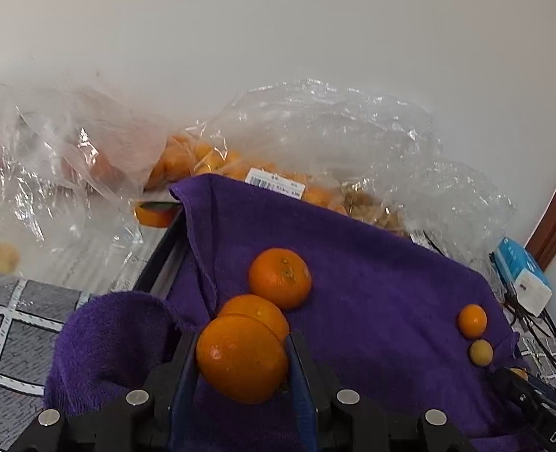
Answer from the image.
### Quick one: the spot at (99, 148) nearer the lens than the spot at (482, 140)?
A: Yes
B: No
A

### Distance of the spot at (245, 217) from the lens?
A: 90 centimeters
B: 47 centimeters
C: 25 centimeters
C

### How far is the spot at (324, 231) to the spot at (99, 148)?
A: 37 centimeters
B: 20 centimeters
B

